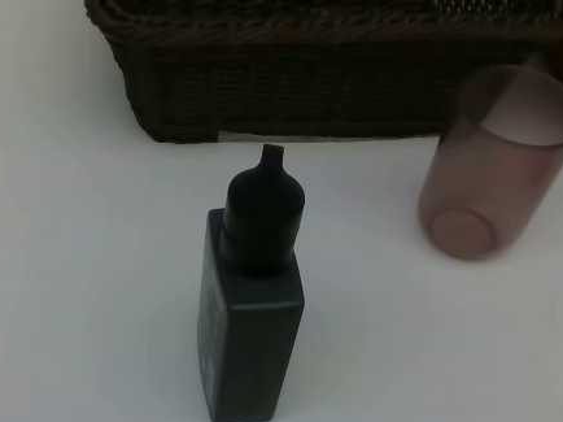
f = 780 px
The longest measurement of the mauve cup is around 11.6 cm.
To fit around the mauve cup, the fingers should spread 6.6 cm.
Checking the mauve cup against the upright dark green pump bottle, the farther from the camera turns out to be the mauve cup.
